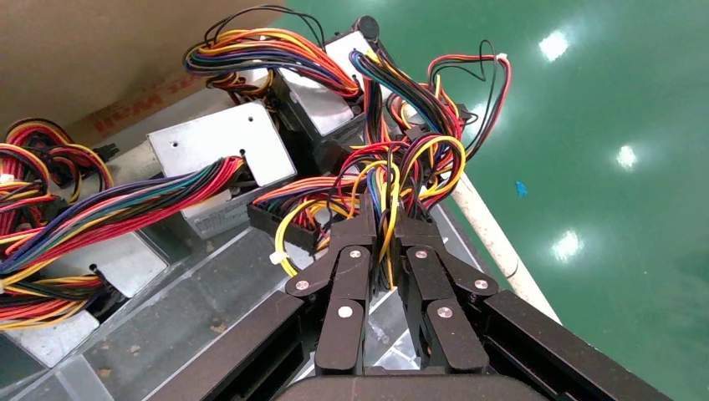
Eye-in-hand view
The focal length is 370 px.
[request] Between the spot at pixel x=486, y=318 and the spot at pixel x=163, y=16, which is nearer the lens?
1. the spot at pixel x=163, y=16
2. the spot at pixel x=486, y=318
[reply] 2
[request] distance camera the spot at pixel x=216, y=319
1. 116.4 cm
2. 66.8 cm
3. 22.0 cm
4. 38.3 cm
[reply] 4
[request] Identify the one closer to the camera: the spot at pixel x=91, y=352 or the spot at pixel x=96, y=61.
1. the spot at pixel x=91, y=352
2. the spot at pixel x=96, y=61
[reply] 2
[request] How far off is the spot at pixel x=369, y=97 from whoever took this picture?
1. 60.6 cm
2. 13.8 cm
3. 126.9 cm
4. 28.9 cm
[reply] 4
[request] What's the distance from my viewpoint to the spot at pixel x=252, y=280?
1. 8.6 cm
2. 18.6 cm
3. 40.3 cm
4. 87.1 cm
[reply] 3
